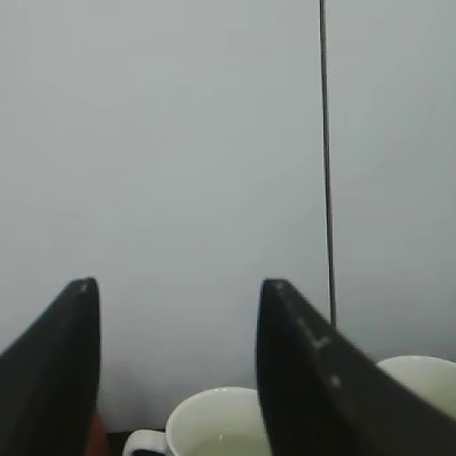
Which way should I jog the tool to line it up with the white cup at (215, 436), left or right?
Right
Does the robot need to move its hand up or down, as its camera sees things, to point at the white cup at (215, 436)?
Down
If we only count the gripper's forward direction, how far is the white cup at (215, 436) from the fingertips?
20.0 cm
